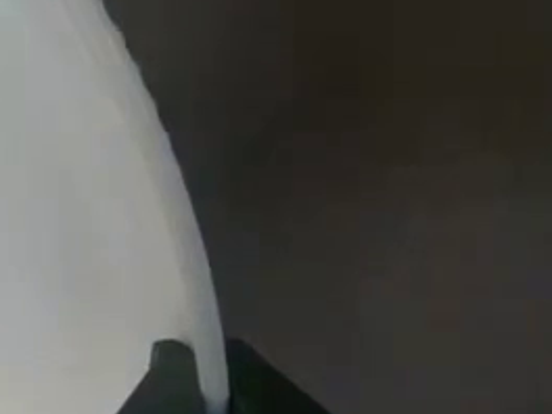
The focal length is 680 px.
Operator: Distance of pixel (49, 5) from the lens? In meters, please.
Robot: 0.103
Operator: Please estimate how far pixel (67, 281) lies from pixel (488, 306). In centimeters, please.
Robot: 8.3
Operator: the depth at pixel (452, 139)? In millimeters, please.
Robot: 135
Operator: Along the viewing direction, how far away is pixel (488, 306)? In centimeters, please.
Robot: 14.5
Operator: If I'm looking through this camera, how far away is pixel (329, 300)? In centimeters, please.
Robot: 14.6
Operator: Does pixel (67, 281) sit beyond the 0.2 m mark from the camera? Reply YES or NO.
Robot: NO
